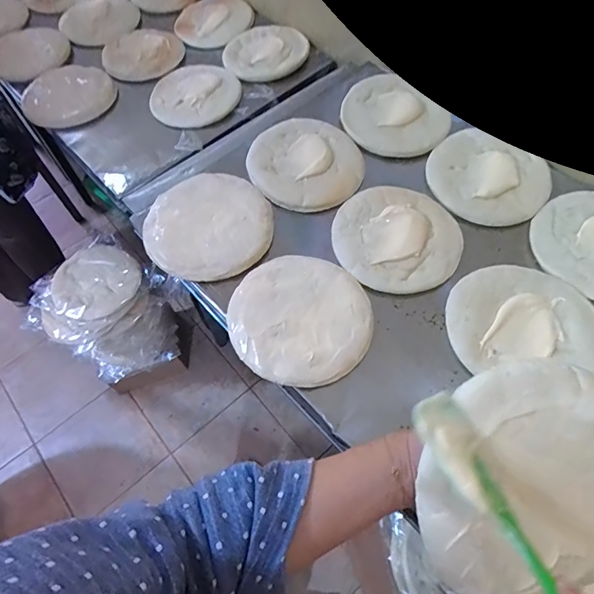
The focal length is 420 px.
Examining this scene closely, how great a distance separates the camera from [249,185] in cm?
72.2

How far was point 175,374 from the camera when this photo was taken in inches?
55.70

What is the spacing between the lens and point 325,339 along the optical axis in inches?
23.06

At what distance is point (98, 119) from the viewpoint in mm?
956

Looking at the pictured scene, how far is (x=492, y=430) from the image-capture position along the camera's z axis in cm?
31.2

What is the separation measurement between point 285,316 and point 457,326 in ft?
0.803

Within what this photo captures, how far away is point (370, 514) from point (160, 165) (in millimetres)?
789

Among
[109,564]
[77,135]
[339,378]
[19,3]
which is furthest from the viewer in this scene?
[19,3]

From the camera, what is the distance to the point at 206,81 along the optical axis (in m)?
0.965

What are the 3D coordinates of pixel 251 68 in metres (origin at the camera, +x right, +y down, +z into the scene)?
(-0.106, -0.532, 0.985)

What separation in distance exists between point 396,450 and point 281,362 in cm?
25.5

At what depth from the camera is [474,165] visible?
2.425 ft

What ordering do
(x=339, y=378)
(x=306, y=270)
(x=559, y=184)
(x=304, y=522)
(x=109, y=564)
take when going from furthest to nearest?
1. (x=559, y=184)
2. (x=306, y=270)
3. (x=339, y=378)
4. (x=304, y=522)
5. (x=109, y=564)

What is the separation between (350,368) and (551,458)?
0.951 feet

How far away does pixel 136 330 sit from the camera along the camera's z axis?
1.069 m

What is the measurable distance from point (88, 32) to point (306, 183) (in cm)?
85.0

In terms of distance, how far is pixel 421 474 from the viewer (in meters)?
0.313

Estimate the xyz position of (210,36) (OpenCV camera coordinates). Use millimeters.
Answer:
(-224, -678, 1099)

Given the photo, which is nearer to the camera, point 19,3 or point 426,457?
point 426,457

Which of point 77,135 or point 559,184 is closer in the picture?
point 559,184

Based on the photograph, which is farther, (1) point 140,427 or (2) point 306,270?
(1) point 140,427

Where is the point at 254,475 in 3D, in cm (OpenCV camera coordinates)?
(-3.1, 13.2, 31.4)

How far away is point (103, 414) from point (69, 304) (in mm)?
533
